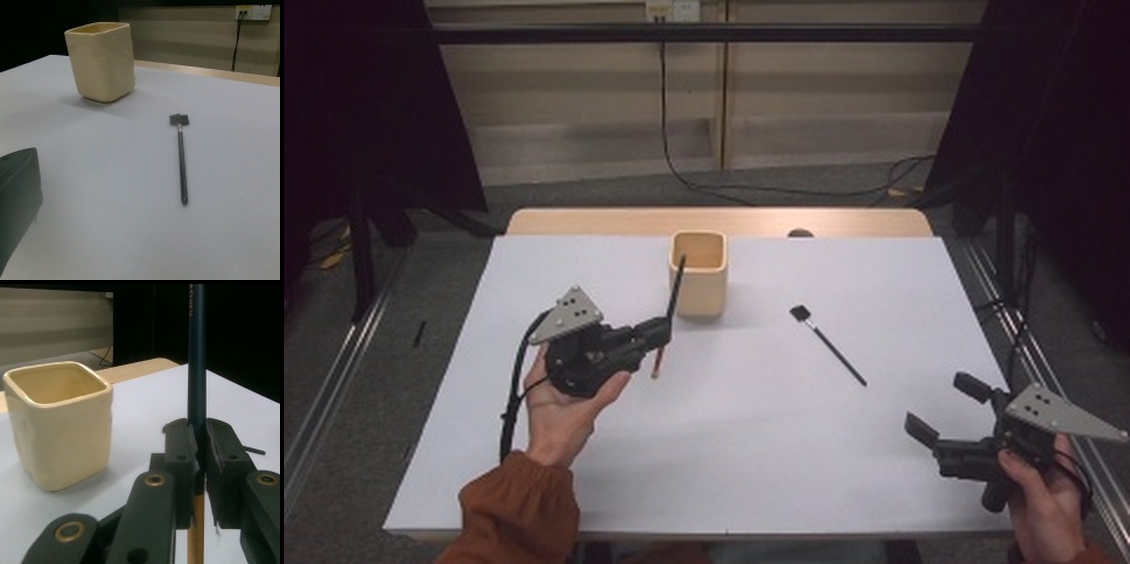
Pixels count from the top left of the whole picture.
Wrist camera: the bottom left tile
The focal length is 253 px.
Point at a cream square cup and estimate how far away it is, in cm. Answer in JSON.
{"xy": [60, 424], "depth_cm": 21.6}
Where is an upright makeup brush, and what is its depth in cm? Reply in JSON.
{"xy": [195, 354], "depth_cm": 9.1}
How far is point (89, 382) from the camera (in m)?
0.277
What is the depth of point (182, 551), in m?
0.237
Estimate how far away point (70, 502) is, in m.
0.259
